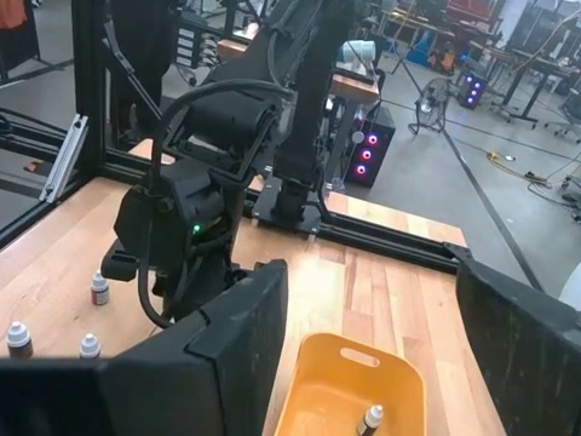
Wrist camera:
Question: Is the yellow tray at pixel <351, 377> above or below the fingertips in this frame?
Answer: below

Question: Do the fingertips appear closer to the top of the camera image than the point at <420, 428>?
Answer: yes

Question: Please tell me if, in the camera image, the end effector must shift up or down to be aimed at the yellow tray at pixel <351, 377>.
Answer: down

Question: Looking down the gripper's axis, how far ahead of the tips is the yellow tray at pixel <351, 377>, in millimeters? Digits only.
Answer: 280

